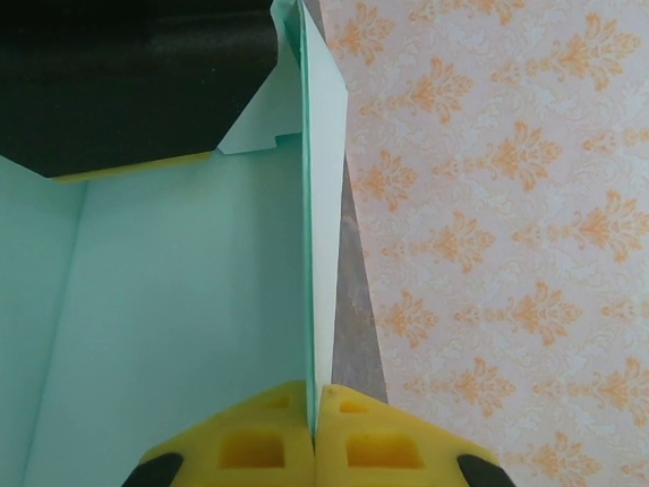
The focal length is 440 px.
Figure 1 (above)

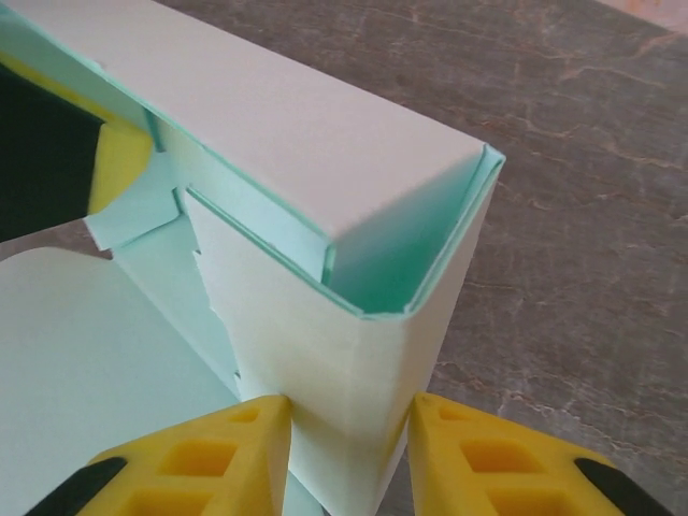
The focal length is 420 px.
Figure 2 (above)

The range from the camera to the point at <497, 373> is 24.7 centimeters.
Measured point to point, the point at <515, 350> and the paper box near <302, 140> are 22.7 centimeters apart.
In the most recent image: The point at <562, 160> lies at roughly 29.8 centimeters from the camera.
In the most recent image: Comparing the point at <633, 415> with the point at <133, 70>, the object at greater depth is the point at <633, 415>.
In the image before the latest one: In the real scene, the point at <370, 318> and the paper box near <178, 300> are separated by 33.1 centimeters, point to point.
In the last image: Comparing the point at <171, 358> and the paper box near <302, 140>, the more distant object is the point at <171, 358>.
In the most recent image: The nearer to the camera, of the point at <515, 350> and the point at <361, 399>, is the point at <361, 399>.
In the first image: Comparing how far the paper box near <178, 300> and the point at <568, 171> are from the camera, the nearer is the paper box near <178, 300>.
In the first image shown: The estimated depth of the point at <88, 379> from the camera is 14.2 centimeters.
